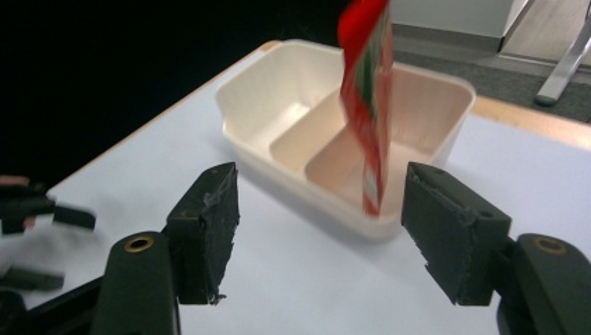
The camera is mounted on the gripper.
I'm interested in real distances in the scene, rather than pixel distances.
<question>Determine the distance from point (540, 48) to point (151, 218).</question>
<answer>It's about 182.2 centimetres.</answer>
<question>Report the point-to-point distance between point (329, 56) and point (538, 46).</question>
<answer>approx 162.6 centimetres</answer>
<question>Estimate the real-world distance between point (142, 88) and point (505, 39).</question>
<answer>169.5 centimetres</answer>
<question>Depth reading at point (540, 48)?</question>
<answer>It's roughly 142.8 centimetres from the lens.</answer>
<question>closer to camera: point (505, 39) or point (151, 218)?</question>
<answer>Looks like point (151, 218).</answer>
